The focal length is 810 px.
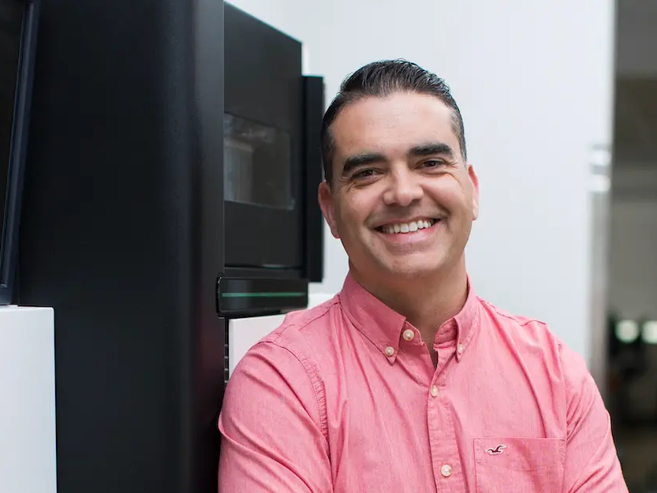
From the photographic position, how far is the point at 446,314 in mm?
1173

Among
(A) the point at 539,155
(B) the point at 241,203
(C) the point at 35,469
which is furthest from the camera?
(A) the point at 539,155

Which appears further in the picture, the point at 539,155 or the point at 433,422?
the point at 539,155

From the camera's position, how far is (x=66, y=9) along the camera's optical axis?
1.13m

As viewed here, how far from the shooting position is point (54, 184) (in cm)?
113

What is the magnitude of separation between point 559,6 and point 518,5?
0.13 meters

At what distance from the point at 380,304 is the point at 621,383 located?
1888 millimetres

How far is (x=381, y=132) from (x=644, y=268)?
1973 millimetres

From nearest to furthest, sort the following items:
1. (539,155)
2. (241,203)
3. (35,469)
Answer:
1. (35,469)
2. (241,203)
3. (539,155)

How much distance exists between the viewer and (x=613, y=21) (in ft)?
8.22

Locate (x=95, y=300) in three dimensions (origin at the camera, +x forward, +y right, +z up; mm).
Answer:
(1111, -318, -73)

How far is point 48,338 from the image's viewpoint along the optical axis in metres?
1.10

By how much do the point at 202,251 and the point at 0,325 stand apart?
0.27 m

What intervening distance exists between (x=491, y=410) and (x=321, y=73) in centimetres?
178

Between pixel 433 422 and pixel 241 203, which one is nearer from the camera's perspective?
pixel 433 422

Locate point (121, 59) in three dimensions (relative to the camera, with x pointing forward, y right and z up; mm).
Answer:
(1111, -281, 254)

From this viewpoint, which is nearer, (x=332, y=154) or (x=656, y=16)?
(x=332, y=154)

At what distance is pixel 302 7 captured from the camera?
2.71 metres

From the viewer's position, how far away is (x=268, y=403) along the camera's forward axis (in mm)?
1061

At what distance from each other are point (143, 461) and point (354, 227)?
16.8 inches

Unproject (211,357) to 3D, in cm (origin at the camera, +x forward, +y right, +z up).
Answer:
(114, -16, -16)

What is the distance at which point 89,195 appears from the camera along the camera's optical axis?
1.12m

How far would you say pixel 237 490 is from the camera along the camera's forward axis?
1.03 m
